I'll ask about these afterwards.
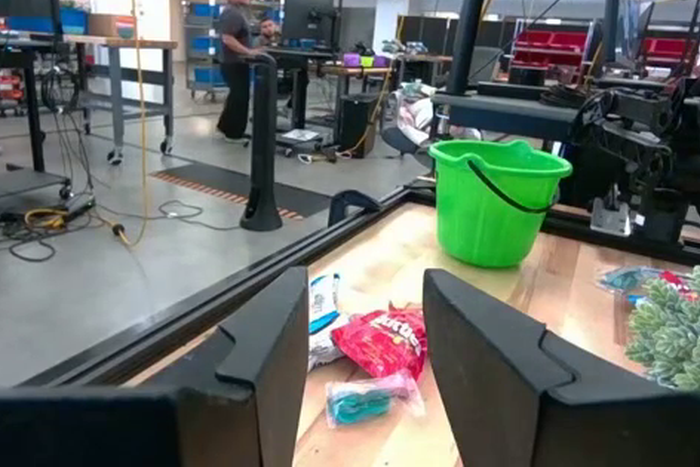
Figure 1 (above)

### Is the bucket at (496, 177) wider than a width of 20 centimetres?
no

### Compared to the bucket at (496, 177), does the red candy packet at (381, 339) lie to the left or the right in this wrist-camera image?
left

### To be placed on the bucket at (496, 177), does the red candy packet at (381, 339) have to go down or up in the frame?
up

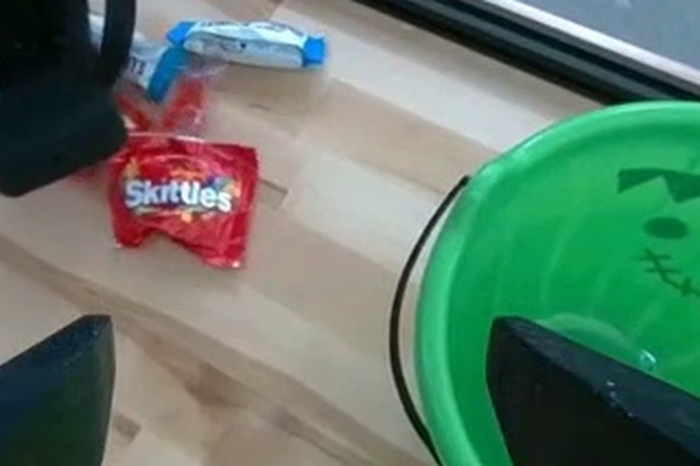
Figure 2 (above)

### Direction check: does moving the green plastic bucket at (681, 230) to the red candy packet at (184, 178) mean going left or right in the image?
left

